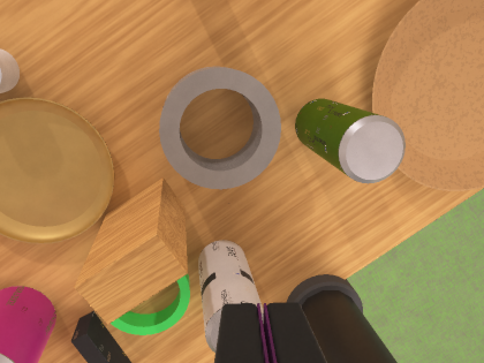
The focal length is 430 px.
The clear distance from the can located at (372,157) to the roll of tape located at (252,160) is 1.0 inches.
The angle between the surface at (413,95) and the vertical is 90°.
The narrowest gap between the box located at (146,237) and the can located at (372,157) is 5.5 inches.
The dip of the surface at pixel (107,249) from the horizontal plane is 90°.
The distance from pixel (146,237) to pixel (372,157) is 7.0 inches.
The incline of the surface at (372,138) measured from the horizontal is 0°.
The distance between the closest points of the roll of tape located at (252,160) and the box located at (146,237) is 0.9 inches.
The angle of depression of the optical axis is 71°.
